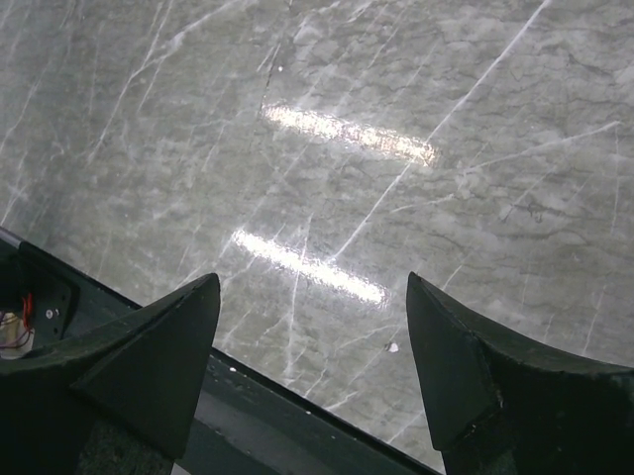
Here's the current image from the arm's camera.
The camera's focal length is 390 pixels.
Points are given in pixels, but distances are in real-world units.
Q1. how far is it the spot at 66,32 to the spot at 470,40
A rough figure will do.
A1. About 434 mm

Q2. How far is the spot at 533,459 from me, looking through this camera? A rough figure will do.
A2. About 62 mm

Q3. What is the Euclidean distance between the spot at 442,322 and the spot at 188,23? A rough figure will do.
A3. About 382 mm

